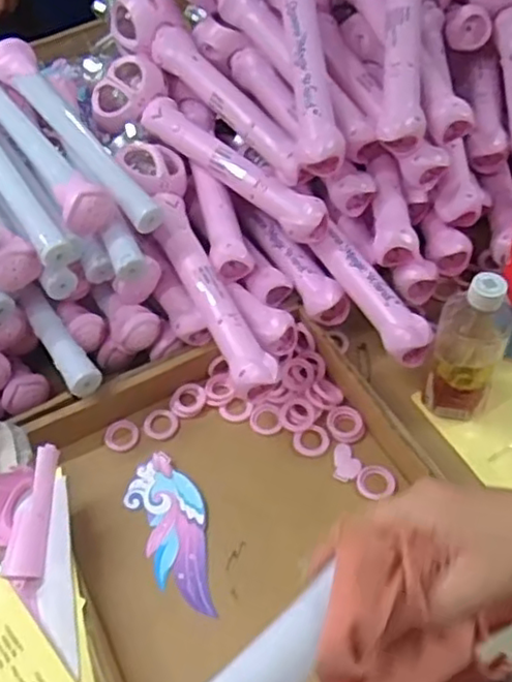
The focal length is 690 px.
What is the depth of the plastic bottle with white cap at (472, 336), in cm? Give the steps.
Endpoints: (489, 271), (451, 419)
Real span ≈ 15.0 cm
Apparent span = sqrt((489 - 451)^2 + (419 - 271)^2) = 153 px
Depth = focal length * real span / apparent span = 690 * 15.0 / 153 = 67.6 cm
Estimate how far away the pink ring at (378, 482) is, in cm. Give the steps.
Endpoints: (355, 482), (397, 483)
Real span ≈ 4.3 cm
Apparent span = sqrt((397 - 355)^2 + (483 - 482)^2) = 42 px
Depth = focal length * real span / apparent span = 690 * 4.3 / 42 = 70.6 cm
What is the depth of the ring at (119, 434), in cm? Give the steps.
Endpoints: (103, 436), (140, 436)
Real span ≈ 4.0 cm
Apparent span = 140 - 103 = 37 px
Depth = focal length * real span / apparent span = 690 * 4.0 / 37 = 74.6 cm
